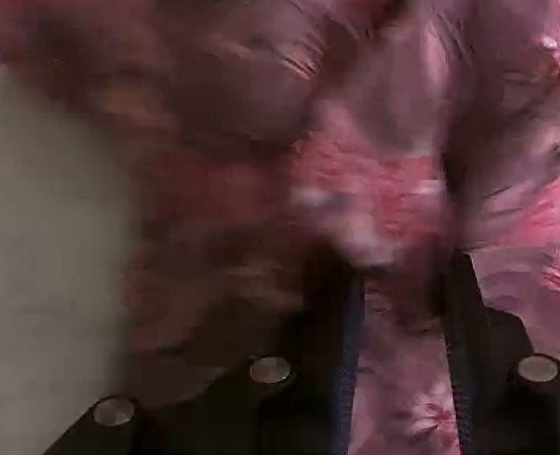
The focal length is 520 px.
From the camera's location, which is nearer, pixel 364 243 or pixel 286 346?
pixel 286 346

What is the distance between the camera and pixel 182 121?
11.8 cm

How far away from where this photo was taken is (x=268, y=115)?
119 mm

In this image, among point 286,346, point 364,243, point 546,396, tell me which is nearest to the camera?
point 546,396

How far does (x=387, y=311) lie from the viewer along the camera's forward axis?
0.127 meters

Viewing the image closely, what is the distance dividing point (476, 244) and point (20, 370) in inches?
4.60

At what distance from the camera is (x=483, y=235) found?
122 millimetres

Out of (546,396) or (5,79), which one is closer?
(546,396)

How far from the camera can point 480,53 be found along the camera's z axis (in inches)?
5.21

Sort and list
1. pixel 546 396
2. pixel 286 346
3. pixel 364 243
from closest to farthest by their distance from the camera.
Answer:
pixel 546 396 → pixel 286 346 → pixel 364 243

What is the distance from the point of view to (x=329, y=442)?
0.244ft

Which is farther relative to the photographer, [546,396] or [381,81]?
[381,81]

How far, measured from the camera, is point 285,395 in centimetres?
8.3

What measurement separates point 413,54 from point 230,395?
9.3 centimetres

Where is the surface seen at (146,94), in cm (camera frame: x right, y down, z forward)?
(-3.3, -3.0, 11.7)

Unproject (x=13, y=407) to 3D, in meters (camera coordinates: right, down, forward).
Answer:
(-0.065, 0.044, 0.107)

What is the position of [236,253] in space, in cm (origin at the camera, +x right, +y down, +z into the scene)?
(-1.0, 0.6, 12.0)

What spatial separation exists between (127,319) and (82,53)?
6.3 centimetres

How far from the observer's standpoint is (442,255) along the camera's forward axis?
0.402 ft

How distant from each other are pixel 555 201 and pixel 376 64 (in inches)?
2.28

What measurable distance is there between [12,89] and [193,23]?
0.163 feet

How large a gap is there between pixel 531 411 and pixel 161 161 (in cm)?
9.5

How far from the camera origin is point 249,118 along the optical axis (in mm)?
119
